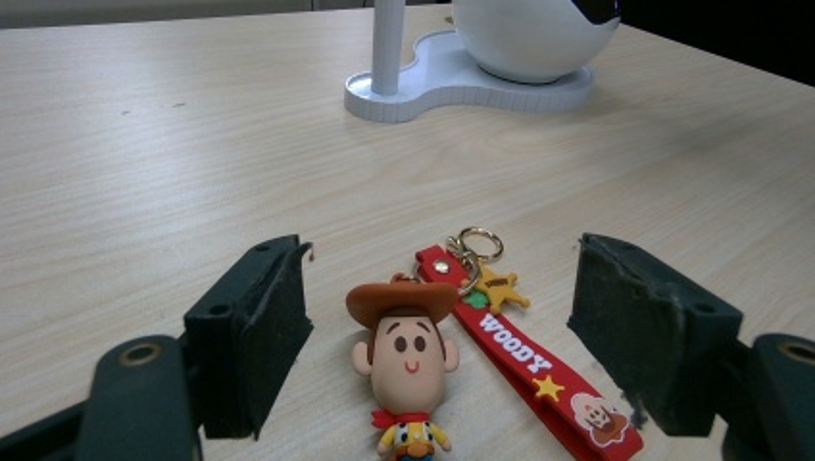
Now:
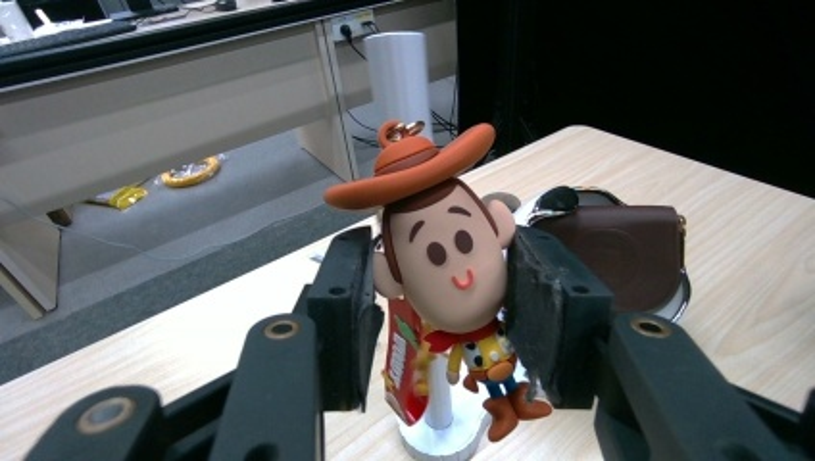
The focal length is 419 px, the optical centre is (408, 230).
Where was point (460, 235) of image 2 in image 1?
moved
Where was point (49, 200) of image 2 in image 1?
out of view
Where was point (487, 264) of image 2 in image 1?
moved
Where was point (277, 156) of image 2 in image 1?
hidden
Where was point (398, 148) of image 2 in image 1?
moved
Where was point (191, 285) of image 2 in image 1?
hidden
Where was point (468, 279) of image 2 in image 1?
moved
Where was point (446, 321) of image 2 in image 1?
moved
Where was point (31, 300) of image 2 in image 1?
out of view
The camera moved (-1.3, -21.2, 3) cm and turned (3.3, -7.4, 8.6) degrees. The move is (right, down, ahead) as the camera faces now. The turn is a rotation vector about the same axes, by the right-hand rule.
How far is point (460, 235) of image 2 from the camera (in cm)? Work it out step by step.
In image 1: it moved, so can't triangulate
Depth by eye ≈ 9.0 cm
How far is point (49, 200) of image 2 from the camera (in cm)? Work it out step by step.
In image 1: out of view, so can't triangulate
Depth by eye ≈ 123.5 cm
